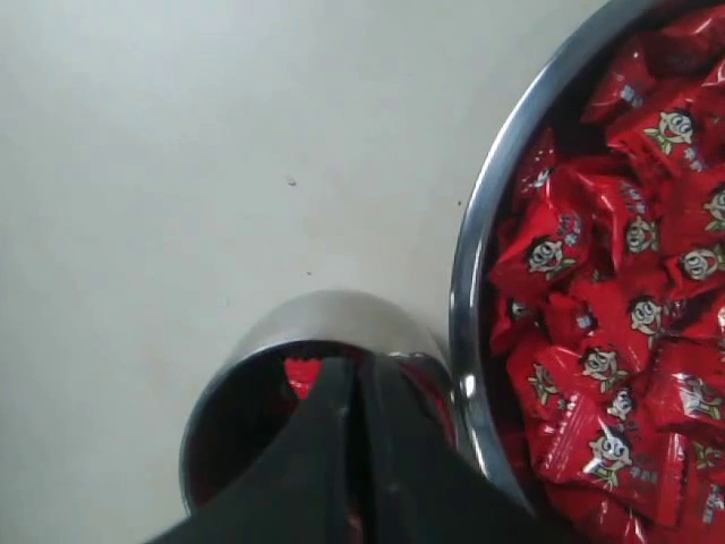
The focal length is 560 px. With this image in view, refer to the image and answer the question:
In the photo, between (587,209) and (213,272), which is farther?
(213,272)

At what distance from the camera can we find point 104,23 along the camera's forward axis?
214mm

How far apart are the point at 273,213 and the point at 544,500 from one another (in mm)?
136

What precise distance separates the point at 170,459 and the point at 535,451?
0.138 m

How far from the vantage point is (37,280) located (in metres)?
0.222

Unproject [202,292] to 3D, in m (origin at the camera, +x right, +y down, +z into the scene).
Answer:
(-0.062, 0.017, 0.216)

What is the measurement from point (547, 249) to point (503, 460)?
0.216 feet

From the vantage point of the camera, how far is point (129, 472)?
0.223m

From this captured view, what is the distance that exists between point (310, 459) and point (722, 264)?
0.167 meters

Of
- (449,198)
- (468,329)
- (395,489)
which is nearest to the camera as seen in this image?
(395,489)

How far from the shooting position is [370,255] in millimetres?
210

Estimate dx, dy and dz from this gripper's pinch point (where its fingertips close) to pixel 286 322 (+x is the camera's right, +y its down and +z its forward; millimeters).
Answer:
(-27, -5, 81)

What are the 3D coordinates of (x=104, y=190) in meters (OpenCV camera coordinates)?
(-0.099, -0.022, 0.217)

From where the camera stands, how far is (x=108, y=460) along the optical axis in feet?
0.732

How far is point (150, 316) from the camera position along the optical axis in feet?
0.717

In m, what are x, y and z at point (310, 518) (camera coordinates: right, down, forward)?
(-0.006, 0.030, 0.063)

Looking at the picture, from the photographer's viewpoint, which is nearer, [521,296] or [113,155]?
[521,296]

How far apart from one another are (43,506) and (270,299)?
0.126 m

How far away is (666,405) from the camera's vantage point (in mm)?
194

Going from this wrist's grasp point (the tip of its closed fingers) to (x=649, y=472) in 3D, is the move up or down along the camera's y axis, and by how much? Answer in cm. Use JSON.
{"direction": "down", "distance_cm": 3.9}

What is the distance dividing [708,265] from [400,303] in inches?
4.07

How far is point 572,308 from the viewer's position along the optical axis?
0.182 m

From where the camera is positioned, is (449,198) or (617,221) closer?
(617,221)

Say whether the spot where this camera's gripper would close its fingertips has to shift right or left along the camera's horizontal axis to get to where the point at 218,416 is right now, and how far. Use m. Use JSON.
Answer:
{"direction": "left", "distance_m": 0.038}

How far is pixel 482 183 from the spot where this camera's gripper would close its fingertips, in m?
0.080

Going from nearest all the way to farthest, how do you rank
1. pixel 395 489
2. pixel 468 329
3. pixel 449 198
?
pixel 395 489 < pixel 468 329 < pixel 449 198

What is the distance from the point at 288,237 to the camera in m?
0.212
